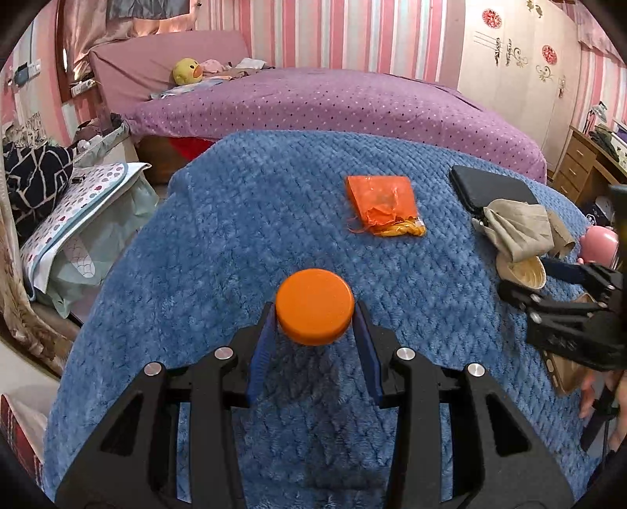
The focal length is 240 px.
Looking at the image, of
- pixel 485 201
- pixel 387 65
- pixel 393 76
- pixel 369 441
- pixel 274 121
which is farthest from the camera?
pixel 387 65

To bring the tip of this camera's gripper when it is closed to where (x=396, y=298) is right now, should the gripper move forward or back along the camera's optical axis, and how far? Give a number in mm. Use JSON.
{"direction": "forward", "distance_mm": 31}

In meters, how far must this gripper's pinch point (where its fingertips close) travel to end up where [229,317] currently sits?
0.057

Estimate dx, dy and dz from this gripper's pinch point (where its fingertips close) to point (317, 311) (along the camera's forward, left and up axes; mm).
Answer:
(-19, -2, 5)

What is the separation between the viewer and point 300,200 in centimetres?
22.8

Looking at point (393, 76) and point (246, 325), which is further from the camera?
point (393, 76)

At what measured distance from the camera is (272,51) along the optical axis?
201.5 centimetres

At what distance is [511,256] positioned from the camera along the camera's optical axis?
0.153 metres

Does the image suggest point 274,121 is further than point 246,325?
Yes

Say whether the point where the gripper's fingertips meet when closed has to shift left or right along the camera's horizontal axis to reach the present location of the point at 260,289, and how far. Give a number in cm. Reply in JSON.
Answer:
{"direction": "left", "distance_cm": 3.6}

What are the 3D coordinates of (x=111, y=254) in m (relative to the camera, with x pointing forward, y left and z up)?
(0.405, 0.458, -0.012)

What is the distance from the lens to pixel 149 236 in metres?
0.193

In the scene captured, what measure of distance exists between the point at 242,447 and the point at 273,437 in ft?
0.061

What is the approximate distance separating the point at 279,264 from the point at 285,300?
64mm

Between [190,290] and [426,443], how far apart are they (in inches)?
6.55

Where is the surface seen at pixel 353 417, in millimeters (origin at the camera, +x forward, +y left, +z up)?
(108, -22, -92)

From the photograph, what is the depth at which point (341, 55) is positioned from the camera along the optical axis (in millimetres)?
1968

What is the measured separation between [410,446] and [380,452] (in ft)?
0.274

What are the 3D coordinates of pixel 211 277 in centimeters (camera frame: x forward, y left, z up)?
(16.5, 7.5, -2.1)

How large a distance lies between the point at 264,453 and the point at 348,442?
1.76 inches

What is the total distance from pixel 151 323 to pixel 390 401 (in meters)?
0.156

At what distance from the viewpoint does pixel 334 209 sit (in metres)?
0.219

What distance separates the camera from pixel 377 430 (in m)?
0.101

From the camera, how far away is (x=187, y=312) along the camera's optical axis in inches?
5.73

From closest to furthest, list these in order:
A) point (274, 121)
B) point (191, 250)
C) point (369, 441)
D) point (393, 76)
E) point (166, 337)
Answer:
point (369, 441)
point (166, 337)
point (191, 250)
point (274, 121)
point (393, 76)

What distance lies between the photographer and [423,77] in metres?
1.940

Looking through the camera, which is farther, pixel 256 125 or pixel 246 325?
pixel 256 125
